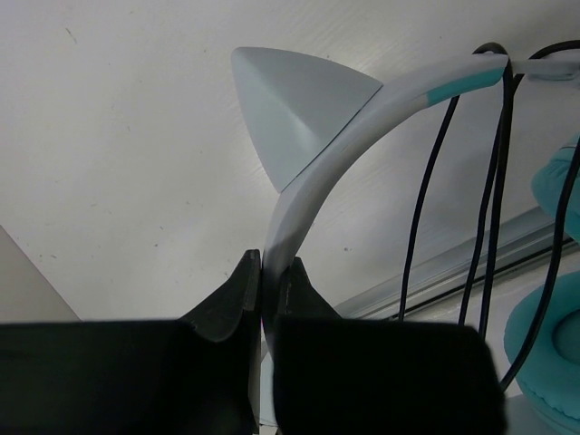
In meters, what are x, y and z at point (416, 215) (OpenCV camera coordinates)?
(0.105, -0.005, 0.296)

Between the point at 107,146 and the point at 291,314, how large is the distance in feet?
1.219

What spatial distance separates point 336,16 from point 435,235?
0.621 feet

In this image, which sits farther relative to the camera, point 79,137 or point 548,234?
point 79,137

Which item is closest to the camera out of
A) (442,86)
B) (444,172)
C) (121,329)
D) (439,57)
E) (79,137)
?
(121,329)

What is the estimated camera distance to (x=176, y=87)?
329 millimetres

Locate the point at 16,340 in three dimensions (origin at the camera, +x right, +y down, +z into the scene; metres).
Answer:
(-0.026, 0.011, 0.034)

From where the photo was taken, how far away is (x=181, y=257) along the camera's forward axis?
15.74 inches

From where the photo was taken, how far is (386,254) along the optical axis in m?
0.318

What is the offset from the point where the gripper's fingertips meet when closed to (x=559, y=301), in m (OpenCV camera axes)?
(0.136, 0.022, 0.021)

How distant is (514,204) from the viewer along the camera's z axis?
0.269m

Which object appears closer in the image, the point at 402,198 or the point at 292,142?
the point at 292,142

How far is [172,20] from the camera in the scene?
1.010ft

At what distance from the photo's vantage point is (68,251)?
460 mm

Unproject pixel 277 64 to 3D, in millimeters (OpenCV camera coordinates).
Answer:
(-4, -49, 112)

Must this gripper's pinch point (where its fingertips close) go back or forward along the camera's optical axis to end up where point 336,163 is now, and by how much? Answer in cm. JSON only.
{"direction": "back", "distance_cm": 4.1}

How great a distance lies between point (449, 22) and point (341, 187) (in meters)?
0.143

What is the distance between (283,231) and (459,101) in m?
0.210

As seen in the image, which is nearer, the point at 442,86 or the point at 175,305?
the point at 442,86

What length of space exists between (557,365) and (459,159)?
163 millimetres

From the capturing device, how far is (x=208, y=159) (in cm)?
34.4

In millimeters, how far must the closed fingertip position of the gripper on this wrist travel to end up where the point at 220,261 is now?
245

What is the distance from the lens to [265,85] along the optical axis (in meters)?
0.111

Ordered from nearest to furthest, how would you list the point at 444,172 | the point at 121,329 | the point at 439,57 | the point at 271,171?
the point at 121,329 → the point at 271,171 → the point at 439,57 → the point at 444,172

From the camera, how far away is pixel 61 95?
0.377 metres

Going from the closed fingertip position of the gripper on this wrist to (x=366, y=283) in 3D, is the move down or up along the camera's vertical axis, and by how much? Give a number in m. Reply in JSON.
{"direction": "down", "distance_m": 0.042}

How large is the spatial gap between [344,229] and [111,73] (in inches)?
10.73
